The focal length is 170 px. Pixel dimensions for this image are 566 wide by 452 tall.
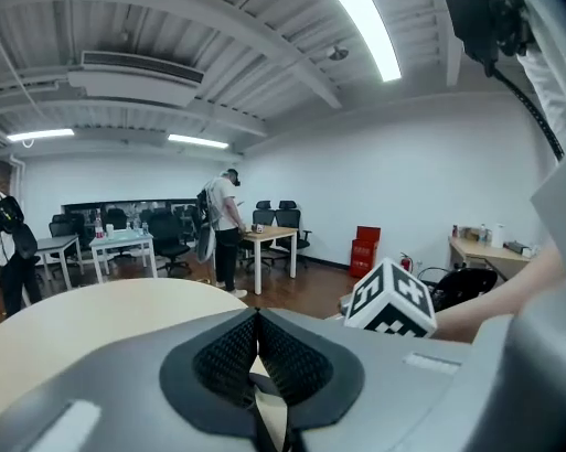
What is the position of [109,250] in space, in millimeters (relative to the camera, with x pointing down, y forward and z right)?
(575, 2620, -3961)

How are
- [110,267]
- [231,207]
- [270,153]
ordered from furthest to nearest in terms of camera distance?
[270,153] > [110,267] > [231,207]

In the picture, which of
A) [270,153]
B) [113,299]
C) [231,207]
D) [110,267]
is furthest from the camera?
[270,153]

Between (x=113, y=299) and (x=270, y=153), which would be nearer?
(x=113, y=299)

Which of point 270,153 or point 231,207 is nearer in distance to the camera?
point 231,207

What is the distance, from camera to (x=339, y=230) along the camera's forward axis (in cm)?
289.1

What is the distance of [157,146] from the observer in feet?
9.14

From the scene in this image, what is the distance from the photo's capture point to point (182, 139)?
2.50 meters

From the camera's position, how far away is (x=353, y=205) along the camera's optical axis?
106.80 inches

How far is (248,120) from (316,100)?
1.38 m

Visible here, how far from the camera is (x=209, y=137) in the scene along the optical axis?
12.303 ft

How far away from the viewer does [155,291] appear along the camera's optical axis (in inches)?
21.54

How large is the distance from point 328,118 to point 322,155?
670mm

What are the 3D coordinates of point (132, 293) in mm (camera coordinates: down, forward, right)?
(286, 495, -611)

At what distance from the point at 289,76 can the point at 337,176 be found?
5.806 feet

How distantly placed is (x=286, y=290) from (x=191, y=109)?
3.18 m

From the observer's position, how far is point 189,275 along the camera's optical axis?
2351mm

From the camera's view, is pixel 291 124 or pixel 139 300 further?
pixel 291 124

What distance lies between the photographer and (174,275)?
2270mm

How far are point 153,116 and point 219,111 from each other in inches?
54.73

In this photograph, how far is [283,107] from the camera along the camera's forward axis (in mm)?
2879

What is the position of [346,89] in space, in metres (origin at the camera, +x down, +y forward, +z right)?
(-2.235, 2.281, 1.123)

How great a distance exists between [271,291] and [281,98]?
10.342 ft
